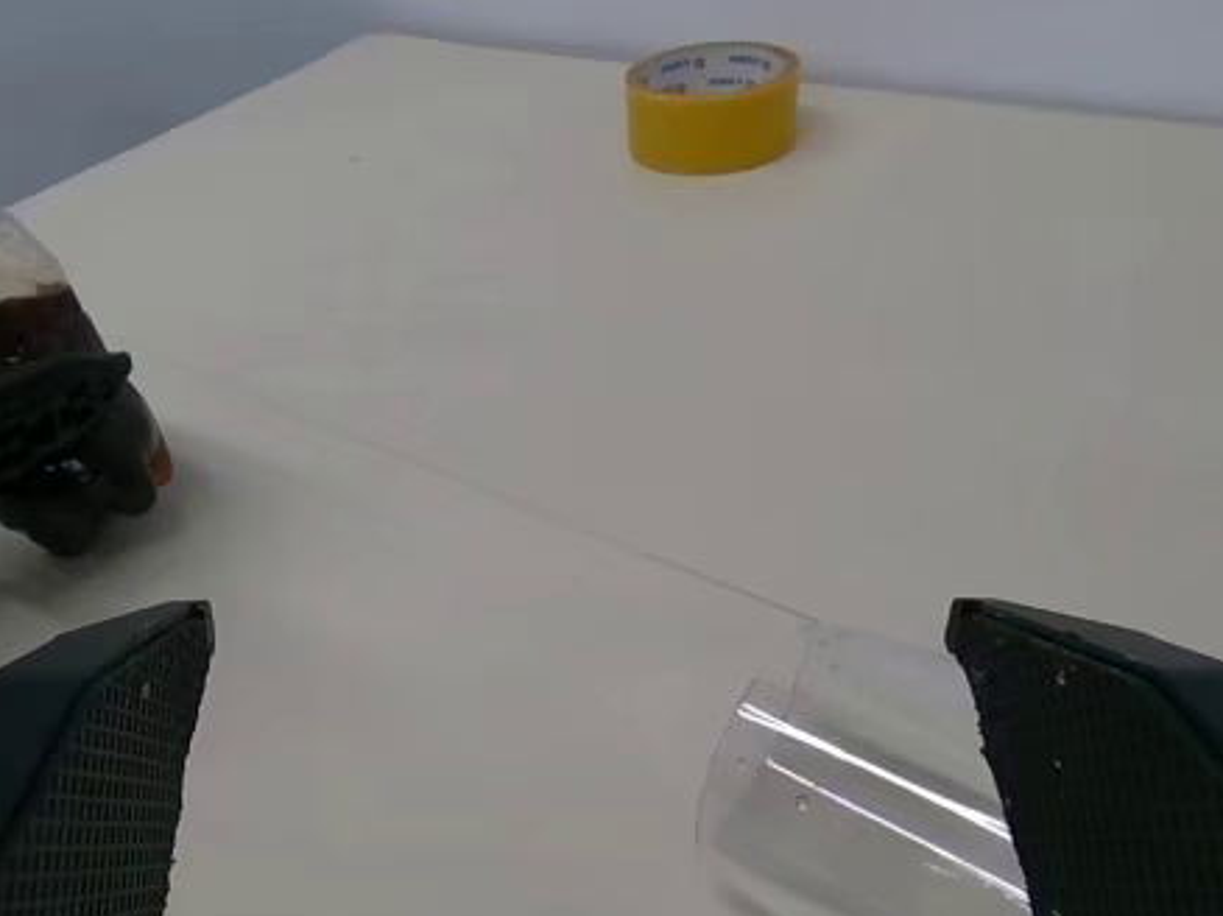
What is the 3D position of the yellow tape roll relative to the camera, given as x, y, z in centimetres with axes x right, y down, z forward? (11.6, -20.0, 51.4)
